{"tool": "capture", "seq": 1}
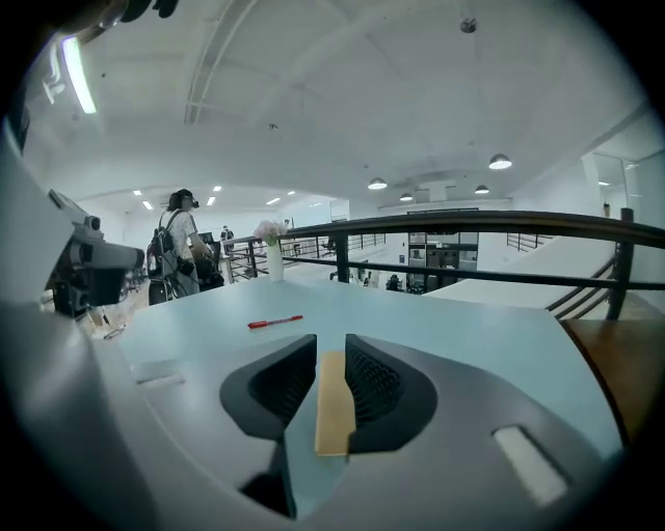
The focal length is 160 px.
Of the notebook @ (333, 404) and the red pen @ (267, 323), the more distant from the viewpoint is the red pen.
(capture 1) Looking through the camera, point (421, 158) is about 3.9m away.
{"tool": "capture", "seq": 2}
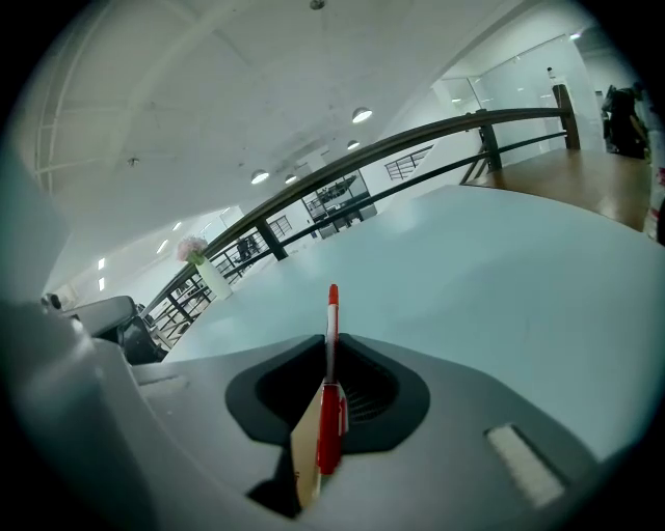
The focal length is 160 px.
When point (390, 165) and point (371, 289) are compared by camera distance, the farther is point (390, 165).
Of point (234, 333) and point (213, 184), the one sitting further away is point (213, 184).
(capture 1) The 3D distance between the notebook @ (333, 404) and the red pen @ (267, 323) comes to 0.3m.
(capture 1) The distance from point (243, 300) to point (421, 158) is 5.6m.
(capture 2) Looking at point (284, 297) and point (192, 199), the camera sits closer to point (284, 297).
